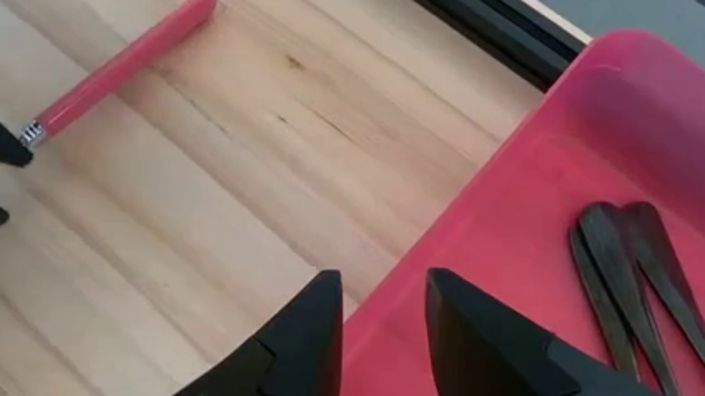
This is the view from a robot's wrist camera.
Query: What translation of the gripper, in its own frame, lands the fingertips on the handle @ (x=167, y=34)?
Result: left 9.2 cm; up 3.8 cm; forward 16.6 cm
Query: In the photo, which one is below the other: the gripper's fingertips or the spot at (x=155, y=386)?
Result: the spot at (x=155, y=386)
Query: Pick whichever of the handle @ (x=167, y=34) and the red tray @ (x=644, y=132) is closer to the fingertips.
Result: red tray
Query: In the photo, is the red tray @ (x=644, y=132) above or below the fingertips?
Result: above
